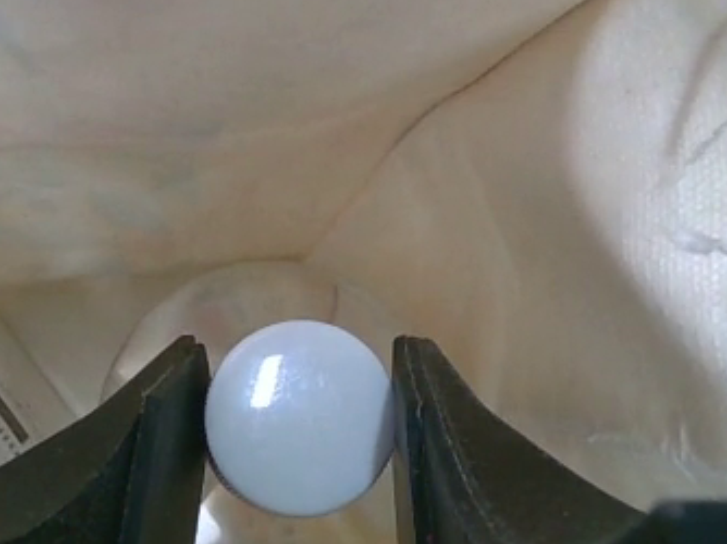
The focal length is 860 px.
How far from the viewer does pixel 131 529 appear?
0.088 m

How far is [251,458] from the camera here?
0.129 meters

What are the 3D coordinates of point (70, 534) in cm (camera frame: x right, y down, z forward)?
(-2.4, 2.2, 7.0)

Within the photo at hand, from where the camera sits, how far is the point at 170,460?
107mm

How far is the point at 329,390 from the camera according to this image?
13.1 cm

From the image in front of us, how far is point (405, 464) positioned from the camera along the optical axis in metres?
0.126

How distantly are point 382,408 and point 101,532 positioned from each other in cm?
6.1

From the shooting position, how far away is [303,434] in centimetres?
13.0

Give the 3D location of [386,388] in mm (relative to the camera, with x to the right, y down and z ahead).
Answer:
(3, 18, 133)

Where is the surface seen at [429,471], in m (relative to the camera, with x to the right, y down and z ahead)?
(0.008, 0.023, 0.098)

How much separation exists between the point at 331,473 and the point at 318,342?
2.0 centimetres

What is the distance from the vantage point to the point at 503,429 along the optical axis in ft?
0.329

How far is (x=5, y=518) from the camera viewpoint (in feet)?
0.237

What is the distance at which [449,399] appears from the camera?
0.363 ft
